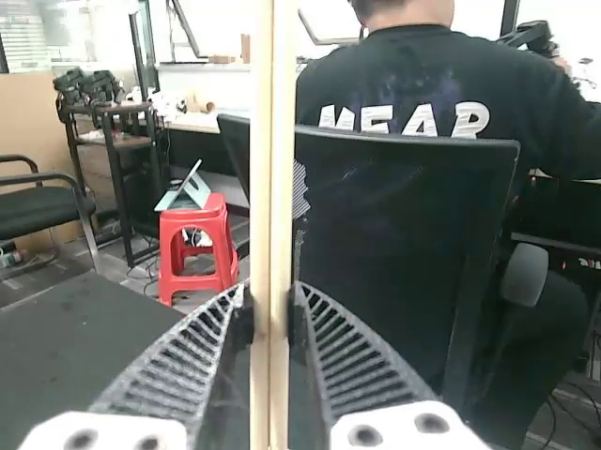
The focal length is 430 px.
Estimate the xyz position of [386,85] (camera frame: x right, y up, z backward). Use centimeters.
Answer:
(12.7, 18.4, -59.2)

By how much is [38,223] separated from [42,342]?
1403mm

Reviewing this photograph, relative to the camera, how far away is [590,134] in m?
0.57

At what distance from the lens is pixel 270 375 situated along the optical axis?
13.6 cm

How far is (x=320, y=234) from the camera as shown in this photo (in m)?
0.66

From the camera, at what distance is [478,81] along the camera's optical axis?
557 mm

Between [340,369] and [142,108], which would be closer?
[340,369]

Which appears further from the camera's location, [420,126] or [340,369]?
[420,126]

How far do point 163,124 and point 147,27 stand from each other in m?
0.60

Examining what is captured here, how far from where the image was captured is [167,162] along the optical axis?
2113 millimetres

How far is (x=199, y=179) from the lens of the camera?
1889mm

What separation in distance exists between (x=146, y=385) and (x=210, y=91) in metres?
2.28

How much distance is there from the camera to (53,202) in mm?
1741

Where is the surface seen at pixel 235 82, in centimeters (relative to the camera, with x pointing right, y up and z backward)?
(-30.4, 69.1, -217.2)

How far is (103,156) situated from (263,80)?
88.24 inches

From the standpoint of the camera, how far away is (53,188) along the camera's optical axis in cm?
189.1

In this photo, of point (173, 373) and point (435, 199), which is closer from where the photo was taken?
point (173, 373)

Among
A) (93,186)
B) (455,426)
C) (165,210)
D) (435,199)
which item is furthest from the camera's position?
(93,186)

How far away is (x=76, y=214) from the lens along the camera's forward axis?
1784 mm

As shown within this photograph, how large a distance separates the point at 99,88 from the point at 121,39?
2.497 feet

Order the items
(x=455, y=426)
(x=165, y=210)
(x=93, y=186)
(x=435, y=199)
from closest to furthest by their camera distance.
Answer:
(x=455, y=426), (x=435, y=199), (x=165, y=210), (x=93, y=186)

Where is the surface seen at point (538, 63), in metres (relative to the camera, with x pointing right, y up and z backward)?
(0.322, 0.206, -0.566)

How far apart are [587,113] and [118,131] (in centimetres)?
189.5
